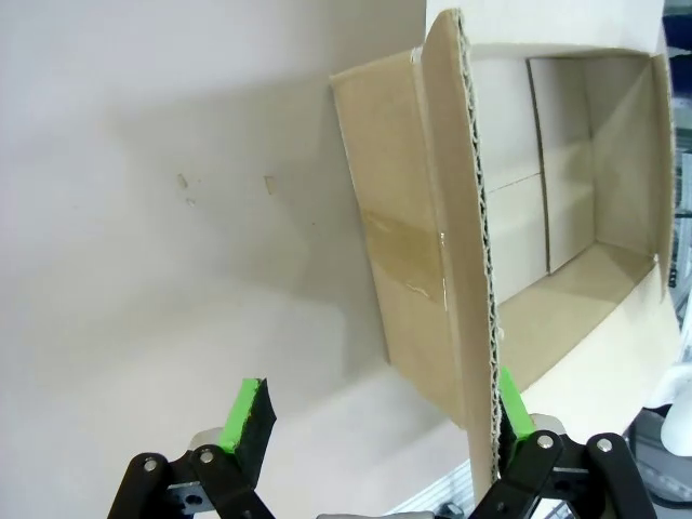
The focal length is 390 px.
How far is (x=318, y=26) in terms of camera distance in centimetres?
23.7

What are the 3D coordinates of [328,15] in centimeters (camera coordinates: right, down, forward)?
(-1.3, -17.6, 23.8)

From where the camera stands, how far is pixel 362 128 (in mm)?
237

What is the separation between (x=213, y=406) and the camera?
27.7 cm

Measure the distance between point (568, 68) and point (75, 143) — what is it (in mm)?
472

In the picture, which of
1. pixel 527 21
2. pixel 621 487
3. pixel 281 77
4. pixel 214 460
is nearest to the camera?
pixel 621 487

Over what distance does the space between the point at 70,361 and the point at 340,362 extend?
0.693 feet

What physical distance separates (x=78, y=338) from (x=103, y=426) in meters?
0.075

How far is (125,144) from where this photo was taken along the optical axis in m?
0.205

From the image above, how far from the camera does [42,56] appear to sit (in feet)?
0.530

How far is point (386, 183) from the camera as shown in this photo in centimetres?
23.6

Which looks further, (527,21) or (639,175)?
(639,175)

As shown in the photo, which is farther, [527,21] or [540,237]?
[540,237]

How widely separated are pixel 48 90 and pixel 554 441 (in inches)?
11.56

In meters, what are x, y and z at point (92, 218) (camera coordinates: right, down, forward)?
(-0.157, -0.029, 0.207)

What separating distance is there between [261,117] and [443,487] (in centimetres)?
75.7

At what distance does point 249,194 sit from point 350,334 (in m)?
0.140

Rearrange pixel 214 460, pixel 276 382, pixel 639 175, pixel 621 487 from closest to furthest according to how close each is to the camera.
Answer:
pixel 621 487
pixel 214 460
pixel 276 382
pixel 639 175

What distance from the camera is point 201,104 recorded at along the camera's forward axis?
0.721 feet

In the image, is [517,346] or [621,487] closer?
[621,487]

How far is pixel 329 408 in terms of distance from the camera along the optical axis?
1.075 feet

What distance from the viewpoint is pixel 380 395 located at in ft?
1.150

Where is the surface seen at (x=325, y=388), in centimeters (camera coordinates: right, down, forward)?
(-1.7, 10.4, 32.0)
